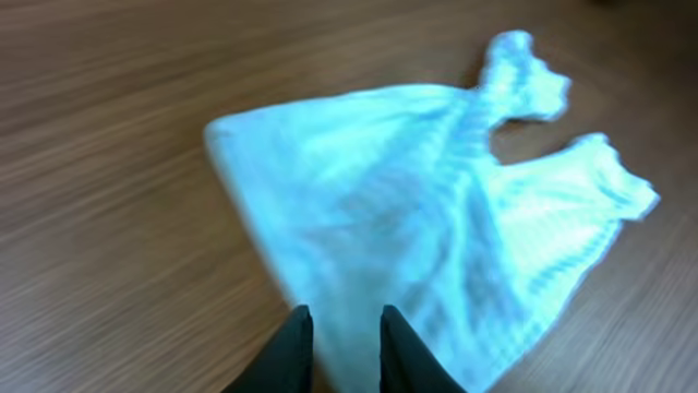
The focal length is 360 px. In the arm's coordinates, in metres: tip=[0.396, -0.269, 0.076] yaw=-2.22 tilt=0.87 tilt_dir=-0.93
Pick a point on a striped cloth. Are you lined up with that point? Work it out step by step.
Striped cloth: at (394, 218)
Going straight down, the gripper lands at: (291, 327)
Gap right in the picture ≈ 0.058 m
Gap up in the picture ≈ 0.061 m
Picture right, in the arm's axes = (cos(yaw), sin(yaw)) = (cos(-2.22), sin(-2.22)) = (-0.605, -0.797)
Picture up, in the arm's axes = (-sin(yaw), cos(yaw)) = (0.797, -0.605)
Move = gap right × picture right + gap up × picture up = 0.058 × (-0.605, -0.797) + 0.061 × (0.797, -0.605) = (0.014, -0.083) m
Target = tip + move = (0.396, -0.269) + (0.014, -0.083) = (0.410, -0.352) m
Length of the move = √(0.014² + (-0.083)²) = 0.084 m
Lined up (within 0.02 m)? 0.084 ≥ 0.02, so no
